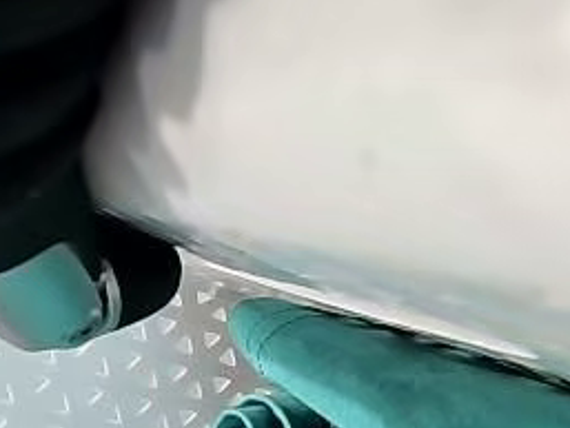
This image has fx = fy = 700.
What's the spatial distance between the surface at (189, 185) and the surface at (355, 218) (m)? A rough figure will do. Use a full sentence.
The direct distance between the surface at (189, 185) and the surface at (355, 218) works out to 0.02 metres.

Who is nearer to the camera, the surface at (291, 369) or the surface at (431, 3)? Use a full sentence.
Looking at the surface at (291, 369) and the surface at (431, 3), the camera sits closer to the surface at (431, 3).

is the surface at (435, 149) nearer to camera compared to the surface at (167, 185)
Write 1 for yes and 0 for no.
1

